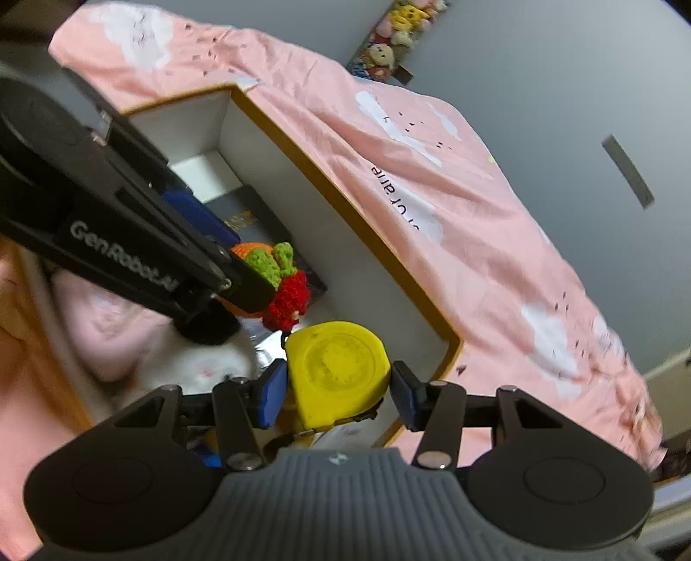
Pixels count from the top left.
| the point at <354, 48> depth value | 1.63 meters |
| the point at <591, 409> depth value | 0.50 meters |
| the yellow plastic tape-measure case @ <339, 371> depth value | 0.14 meters |
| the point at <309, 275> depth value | 0.30 meters |
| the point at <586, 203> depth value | 1.33 meters |
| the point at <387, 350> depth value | 0.29 meters |
